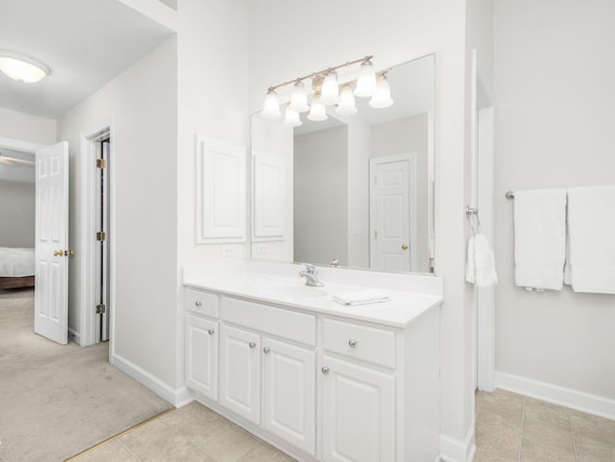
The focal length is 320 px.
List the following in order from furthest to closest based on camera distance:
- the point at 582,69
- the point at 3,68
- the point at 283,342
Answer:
1. the point at 3,68
2. the point at 582,69
3. the point at 283,342

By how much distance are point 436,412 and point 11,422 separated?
2516mm

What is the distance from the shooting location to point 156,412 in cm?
210

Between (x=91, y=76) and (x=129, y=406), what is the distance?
8.83 ft

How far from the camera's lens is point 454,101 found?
165cm

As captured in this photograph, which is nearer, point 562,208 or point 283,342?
point 283,342

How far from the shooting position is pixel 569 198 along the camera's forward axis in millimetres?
2057

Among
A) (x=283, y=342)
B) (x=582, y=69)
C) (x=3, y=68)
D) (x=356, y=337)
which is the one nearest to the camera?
(x=356, y=337)

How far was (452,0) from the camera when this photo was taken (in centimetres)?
164

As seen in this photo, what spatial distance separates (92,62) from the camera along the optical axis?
259cm

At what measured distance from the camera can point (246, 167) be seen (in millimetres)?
2635

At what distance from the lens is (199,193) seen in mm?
2297

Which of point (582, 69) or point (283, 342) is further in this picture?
point (582, 69)

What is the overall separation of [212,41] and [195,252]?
156 centimetres

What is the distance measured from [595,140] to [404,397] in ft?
6.71

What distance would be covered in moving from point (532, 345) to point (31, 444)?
10.4 ft

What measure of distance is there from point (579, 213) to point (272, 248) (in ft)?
6.76

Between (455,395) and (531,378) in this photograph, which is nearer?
(455,395)

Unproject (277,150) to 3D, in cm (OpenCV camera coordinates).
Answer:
(-23, -61, 244)

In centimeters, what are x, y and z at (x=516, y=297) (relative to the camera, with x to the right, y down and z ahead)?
(152, 48, 232)

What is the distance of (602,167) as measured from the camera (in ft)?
6.55

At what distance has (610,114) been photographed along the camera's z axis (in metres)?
1.97

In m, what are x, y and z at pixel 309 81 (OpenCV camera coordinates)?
(0.02, -1.04, 2.23)
